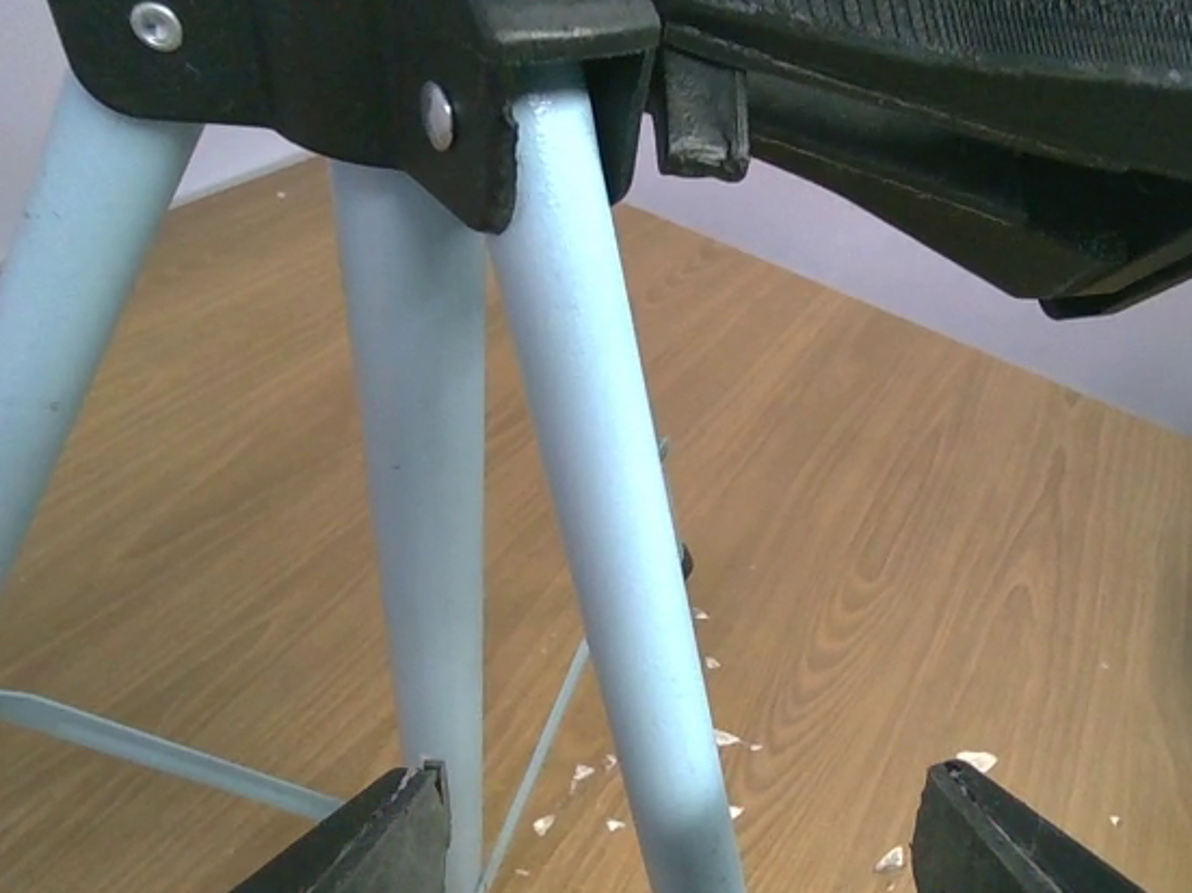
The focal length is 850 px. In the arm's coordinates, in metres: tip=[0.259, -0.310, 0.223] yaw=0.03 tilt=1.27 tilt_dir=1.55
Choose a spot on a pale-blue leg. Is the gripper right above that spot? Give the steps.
Pale-blue leg: at (634, 701)
Going straight down, the gripper lands at: (661, 867)
Offset right in the image ≈ -0.007 m
Offset up in the image ≈ 0.012 m
Image right, in the arm's axes = (cos(yaw), sin(yaw)) = (cos(0.03), sin(0.03)) = (1.000, 0.030)
Image up, in the arm's axes = (-sin(yaw), cos(yaw)) = (-0.030, 1.000)
Move = offset right × image right + offset up × image up = -0.007 × (1.000, 0.030) + 0.012 × (-0.030, 1.000) = (-0.007, 0.012) m
New position = tip + move = (0.259, -0.310) + (-0.007, 0.012) = (0.252, -0.298) m
Length of the move = √((-0.007)² + 0.012²) = 0.014 m
Lined up (within 0.02 m)? 0.014 < 0.02, so yes
